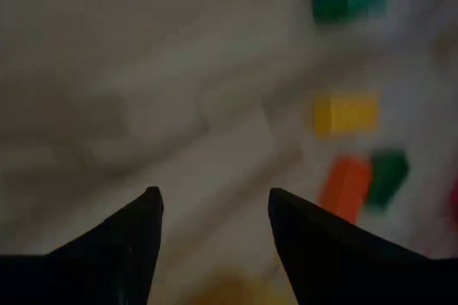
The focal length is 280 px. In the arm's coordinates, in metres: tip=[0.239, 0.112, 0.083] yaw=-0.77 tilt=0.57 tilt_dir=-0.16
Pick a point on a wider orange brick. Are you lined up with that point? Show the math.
Wider orange brick: at (343, 194)
Where the gripper would land: (150, 179)
Error right in the picture: about 0.179 m
Error up in the picture: about -0.023 m
Picture right, in the arm's axes = (cos(yaw), sin(yaw)) = (cos(-0.77), sin(-0.77)) = (0.718, -0.696)
Picture up, in the arm's axes = (-sin(yaw), cos(yaw)) = (0.696, 0.718)
Move = error right * picture right + error up * picture up = 0.179 * (0.718, -0.696) + (-0.023) * (0.696, 0.718) = (0.113, -0.141) m
Target = tip + move = (0.239, 0.112) + (0.113, -0.141) = (0.352, -0.029) m
Distance to move = sqrt(0.113^2 + (-0.141)^2) = 0.181 m
Lined up (within 0.02 m)? 0.181 >= 0.02, so no
